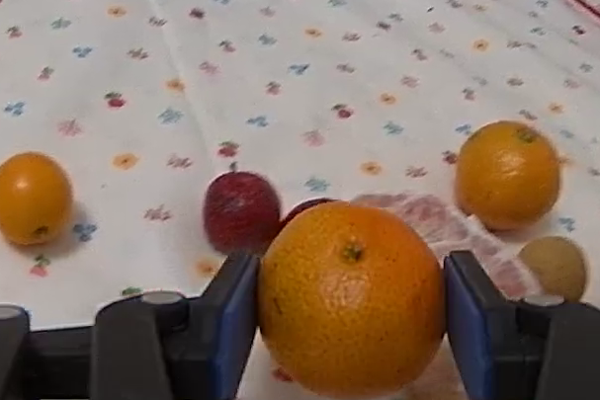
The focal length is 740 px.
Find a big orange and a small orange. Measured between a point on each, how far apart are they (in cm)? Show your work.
Big orange: at (351, 286), depth ≈ 13.2 cm
Small orange: at (27, 193), depth ≈ 18.8 cm
Difference in the image plane ≈ 9.0 cm
Depth difference = 18.8 − 13.2 = 5.6 cm
Total distance = √(difference in the image plane² + depth difference²) = √(9.0² + 5.6²) = 10.6 cm
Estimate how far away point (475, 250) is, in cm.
22.4
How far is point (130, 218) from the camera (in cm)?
21.8
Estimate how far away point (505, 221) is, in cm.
25.5
